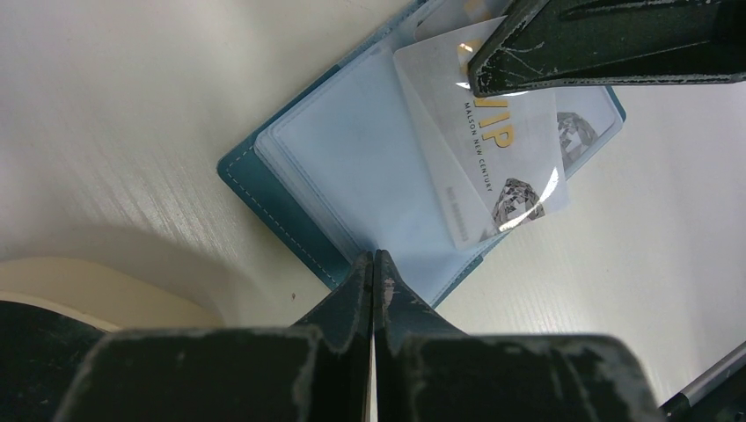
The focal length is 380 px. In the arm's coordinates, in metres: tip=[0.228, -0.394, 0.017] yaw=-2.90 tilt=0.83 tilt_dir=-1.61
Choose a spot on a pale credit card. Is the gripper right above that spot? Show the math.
Pale credit card: at (493, 167)
Spot straight below the gripper: (368, 255)
Error right in the picture ≈ 0.048 m
Error up in the picture ≈ 0.036 m
Picture right, in the arm's axes = (cos(yaw), sin(yaw)) = (cos(-2.90), sin(-2.90)) = (-0.971, -0.239)
Picture up, in the arm's axes = (-sin(yaw), cos(yaw)) = (0.239, -0.971)
Move = error right × picture right + error up × picture up = 0.048 × (-0.971, -0.239) + 0.036 × (0.239, -0.971) = (-0.038, -0.046) m
Target = tip + move = (0.228, -0.394) + (-0.038, -0.046) = (0.190, -0.440) m
Length of the move = √((-0.038)² + (-0.046)²) = 0.060 m
Lined up (within 0.02 m)? 0.060 ≥ 0.02, so no
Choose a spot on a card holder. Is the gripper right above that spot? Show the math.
Card holder: at (264, 189)
Spot straight below the gripper: (368, 255)
Error right in the picture ≈ -0.041 m
Error up in the picture ≈ 0.028 m
Picture right, in the arm's axes = (cos(yaw), sin(yaw)) = (cos(-2.90), sin(-2.90)) = (-0.971, -0.239)
Picture up, in the arm's axes = (-sin(yaw), cos(yaw)) = (0.239, -0.971)
Move = error right × picture right + error up × picture up = -0.041 × (-0.971, -0.239) + 0.028 × (0.239, -0.971) = (0.047, -0.017) m
Target = tip + move = (0.228, -0.394) + (0.047, -0.017) = (0.275, -0.411) m
Length of the move = √(0.047² + (-0.017)²) = 0.050 m
Lined up (within 0.02 m)? 0.050 ≥ 0.02, so no
